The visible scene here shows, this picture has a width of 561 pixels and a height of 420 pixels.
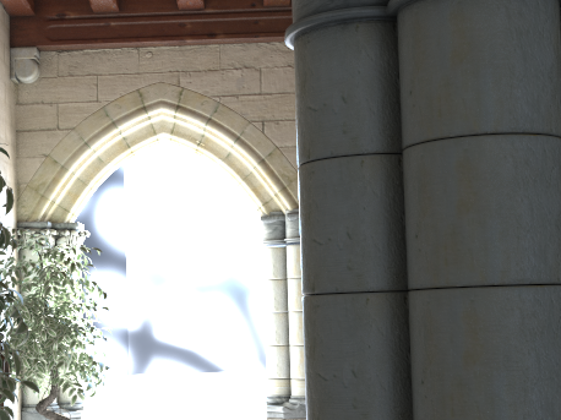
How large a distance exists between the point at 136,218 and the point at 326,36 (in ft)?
25.0

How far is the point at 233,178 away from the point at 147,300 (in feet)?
6.63

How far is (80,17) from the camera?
24.6 feet

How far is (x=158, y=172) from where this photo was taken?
9.42m

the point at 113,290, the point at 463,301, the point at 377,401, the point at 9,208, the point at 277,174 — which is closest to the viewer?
the point at 463,301

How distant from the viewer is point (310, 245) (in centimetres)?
189

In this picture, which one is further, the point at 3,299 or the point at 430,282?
the point at 3,299

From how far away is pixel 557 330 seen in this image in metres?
1.68

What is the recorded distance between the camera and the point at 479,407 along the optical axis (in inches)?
64.9

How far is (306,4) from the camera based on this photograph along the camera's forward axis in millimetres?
1916

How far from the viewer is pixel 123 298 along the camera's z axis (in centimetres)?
930

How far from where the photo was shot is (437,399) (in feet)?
5.55

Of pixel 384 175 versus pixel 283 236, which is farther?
pixel 283 236

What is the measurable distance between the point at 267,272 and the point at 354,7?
5875mm

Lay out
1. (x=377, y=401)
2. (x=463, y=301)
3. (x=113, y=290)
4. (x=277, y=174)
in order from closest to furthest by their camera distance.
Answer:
(x=463, y=301), (x=377, y=401), (x=277, y=174), (x=113, y=290)

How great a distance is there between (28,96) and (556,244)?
632cm

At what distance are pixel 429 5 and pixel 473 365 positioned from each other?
57 cm

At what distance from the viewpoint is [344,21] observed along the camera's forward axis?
6.14 feet

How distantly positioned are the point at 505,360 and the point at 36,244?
551cm

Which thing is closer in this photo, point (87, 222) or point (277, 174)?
point (277, 174)

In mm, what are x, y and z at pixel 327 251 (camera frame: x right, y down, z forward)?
(80, 72, 1857)

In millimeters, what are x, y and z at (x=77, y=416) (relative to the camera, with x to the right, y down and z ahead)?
(-1406, 1437, 7412)

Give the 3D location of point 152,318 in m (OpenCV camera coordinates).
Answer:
(-1.10, 0.94, 9.29)
